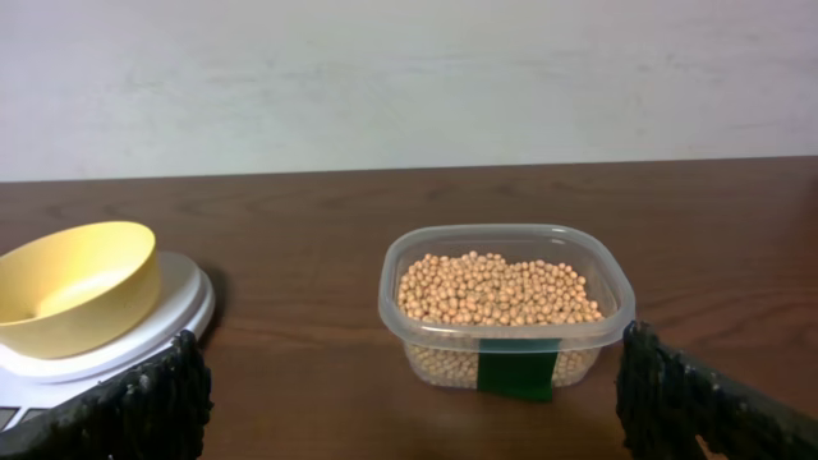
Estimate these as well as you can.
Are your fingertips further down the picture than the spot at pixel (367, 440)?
No.
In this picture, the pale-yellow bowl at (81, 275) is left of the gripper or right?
Left.
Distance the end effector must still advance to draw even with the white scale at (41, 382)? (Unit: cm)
13.2 cm.
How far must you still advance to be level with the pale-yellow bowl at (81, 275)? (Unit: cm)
21.5 cm.
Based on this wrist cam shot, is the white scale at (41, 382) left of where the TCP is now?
Yes.
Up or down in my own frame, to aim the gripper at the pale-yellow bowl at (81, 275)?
Down.
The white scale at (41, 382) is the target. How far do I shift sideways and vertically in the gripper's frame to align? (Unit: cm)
Left: 24.2 cm, down: 13.6 cm.
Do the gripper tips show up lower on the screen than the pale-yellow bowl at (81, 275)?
Yes.
